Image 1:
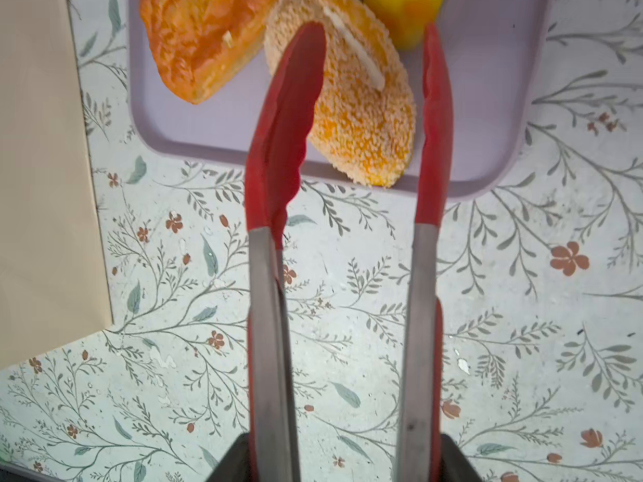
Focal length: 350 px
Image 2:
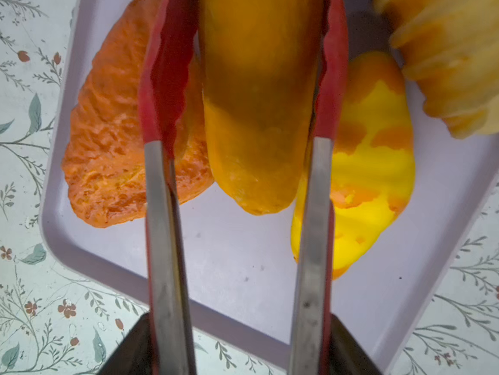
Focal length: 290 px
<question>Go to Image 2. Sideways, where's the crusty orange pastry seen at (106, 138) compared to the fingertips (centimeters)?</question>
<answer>7.2 to the left</answer>
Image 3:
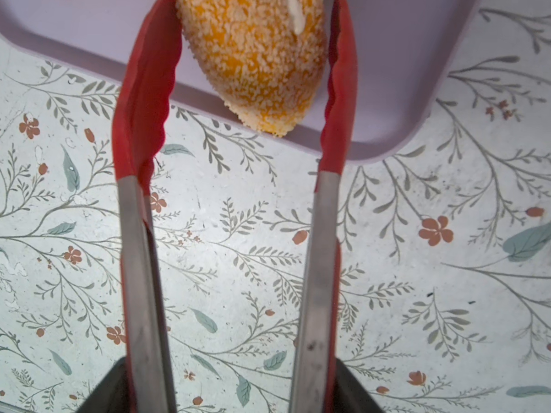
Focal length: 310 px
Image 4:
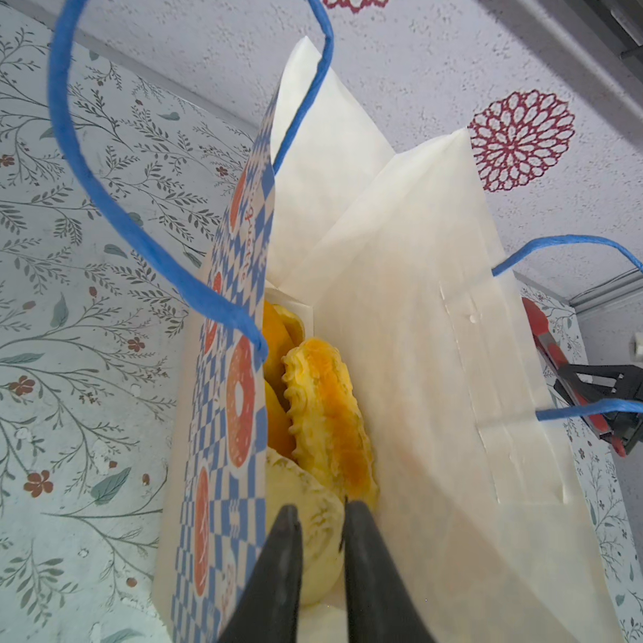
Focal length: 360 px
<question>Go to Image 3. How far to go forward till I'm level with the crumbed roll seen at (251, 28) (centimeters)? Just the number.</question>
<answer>7.9</answer>
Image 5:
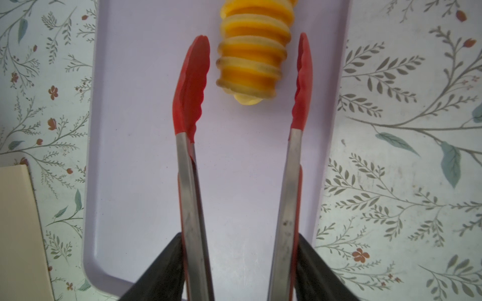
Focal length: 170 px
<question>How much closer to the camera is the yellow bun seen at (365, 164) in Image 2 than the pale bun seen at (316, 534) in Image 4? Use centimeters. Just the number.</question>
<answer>6.3</answer>
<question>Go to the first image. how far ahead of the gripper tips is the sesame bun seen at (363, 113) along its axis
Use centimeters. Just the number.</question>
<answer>12.0</answer>
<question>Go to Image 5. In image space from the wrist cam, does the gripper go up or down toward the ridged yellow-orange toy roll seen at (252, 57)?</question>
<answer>up</answer>
